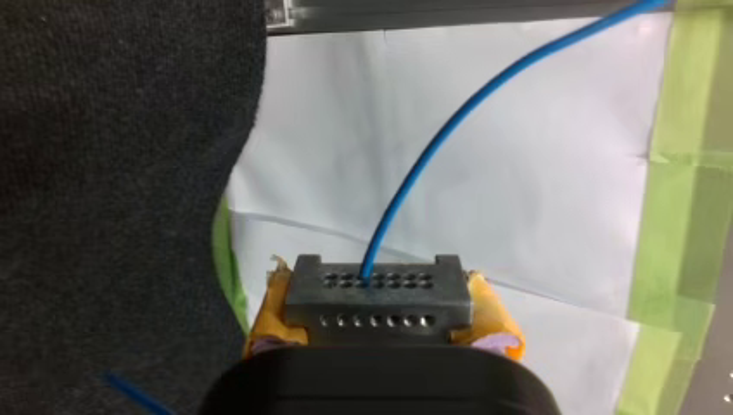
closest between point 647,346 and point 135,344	Point 647,346
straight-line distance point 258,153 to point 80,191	7 inches
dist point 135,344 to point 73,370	2 inches
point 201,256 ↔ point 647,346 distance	16 inches
